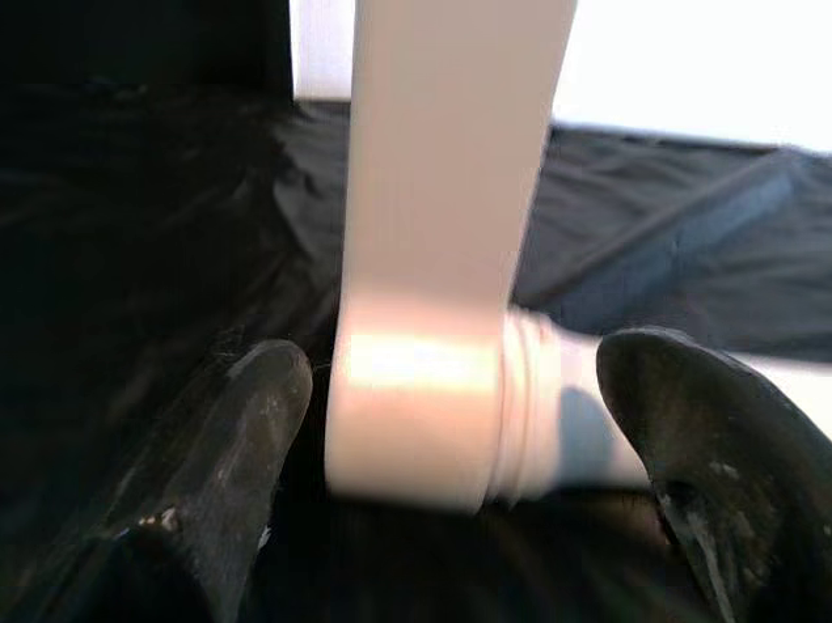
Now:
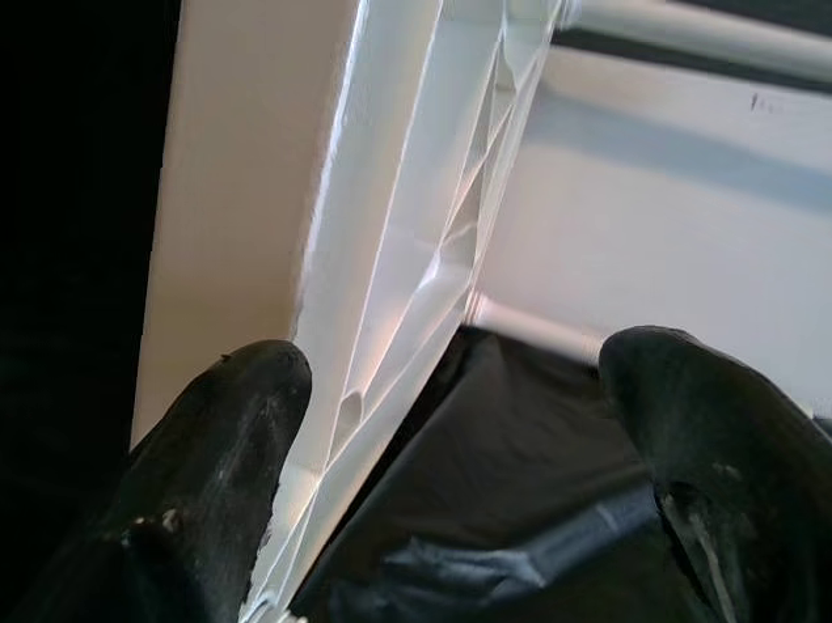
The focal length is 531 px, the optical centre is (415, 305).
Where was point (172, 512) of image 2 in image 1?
on the gripper
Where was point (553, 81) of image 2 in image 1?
out of view
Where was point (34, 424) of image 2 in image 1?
out of view
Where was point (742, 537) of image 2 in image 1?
on the gripper
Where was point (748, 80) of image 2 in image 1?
out of view
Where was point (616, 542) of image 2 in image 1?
[610, 255]
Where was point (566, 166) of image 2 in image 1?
out of view
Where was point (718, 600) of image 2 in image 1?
on the gripper
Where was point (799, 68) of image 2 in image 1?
out of view
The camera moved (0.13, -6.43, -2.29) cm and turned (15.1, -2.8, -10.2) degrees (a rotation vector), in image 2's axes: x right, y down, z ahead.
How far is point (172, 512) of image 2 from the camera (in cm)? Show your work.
Match in image 1: it moves with the camera, so can't triangulate
Depth ≈ 5.7 cm
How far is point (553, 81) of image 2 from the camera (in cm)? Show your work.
Match in image 1: out of view, so can't triangulate
Depth ≈ 54.1 cm
